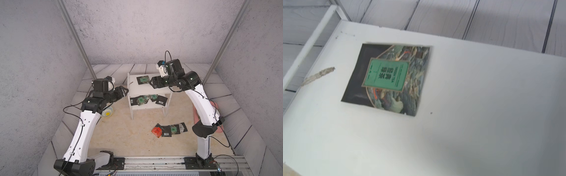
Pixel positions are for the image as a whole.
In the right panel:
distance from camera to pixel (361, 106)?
About 177 mm
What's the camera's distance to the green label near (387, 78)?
About 185 mm
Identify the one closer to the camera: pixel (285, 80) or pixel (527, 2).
Pixel (285, 80)
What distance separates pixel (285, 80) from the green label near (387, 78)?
About 117 mm
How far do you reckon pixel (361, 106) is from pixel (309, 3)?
About 580 mm
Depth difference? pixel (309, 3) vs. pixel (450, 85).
About 369 mm
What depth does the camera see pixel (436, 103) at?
About 172 mm
